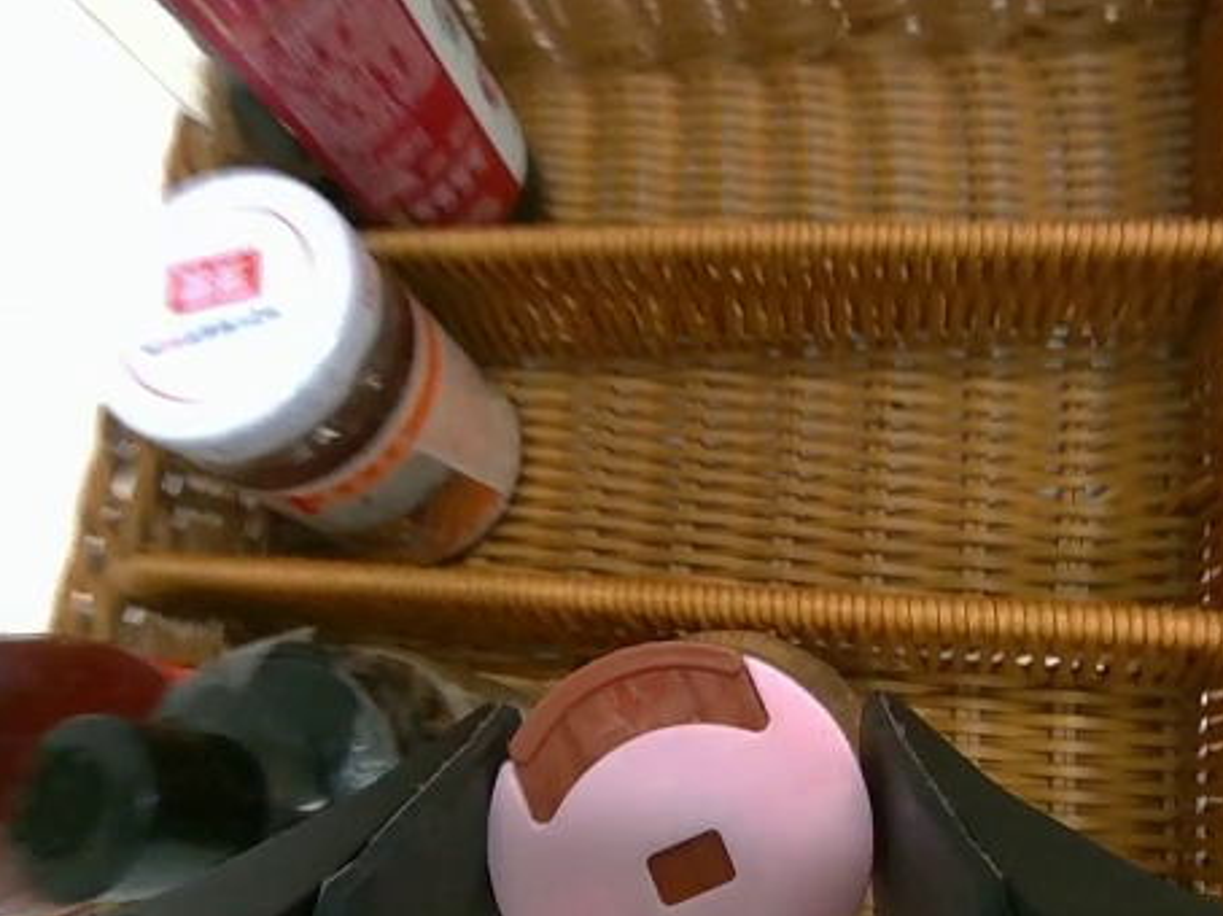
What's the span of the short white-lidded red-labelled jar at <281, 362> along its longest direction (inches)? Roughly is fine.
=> approx. 4 inches
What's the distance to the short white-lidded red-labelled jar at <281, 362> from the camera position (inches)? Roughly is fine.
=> approx. 8 inches
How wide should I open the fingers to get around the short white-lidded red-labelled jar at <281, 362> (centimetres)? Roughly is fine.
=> approx. 6 centimetres
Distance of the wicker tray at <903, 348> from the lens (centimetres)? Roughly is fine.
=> approx. 28 centimetres
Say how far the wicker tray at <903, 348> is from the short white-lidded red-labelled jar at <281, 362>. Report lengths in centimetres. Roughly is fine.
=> approx. 15 centimetres
